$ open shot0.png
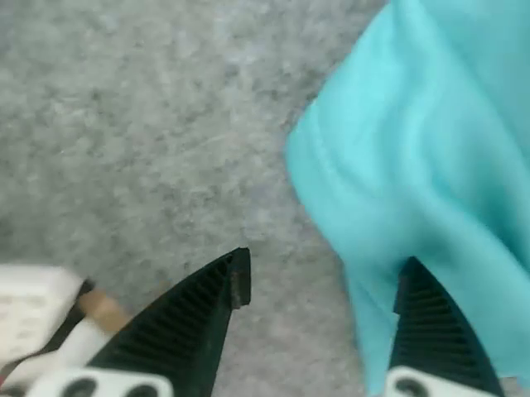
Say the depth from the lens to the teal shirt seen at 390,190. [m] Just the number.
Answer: 0.109
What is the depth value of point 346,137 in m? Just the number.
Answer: 0.104
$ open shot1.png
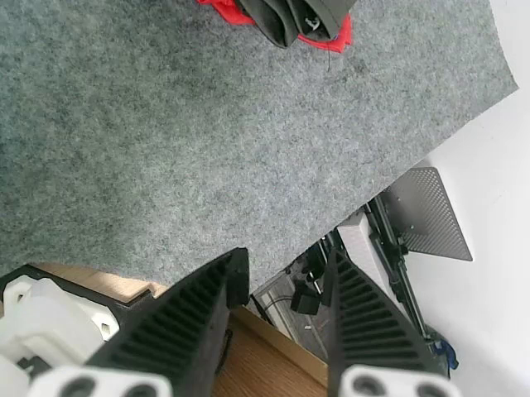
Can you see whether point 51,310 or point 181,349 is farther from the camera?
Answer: point 51,310
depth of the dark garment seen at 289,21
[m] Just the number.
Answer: 0.198
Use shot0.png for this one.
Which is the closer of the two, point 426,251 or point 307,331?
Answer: point 426,251
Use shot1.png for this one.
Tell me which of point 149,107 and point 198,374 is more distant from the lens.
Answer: point 149,107
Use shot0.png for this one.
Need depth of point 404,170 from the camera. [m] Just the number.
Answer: 0.106
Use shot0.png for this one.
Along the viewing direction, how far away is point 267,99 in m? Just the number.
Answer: 0.103
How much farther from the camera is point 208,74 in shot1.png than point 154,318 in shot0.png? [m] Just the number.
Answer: 0.143
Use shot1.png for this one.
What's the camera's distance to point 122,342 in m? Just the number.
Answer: 0.084
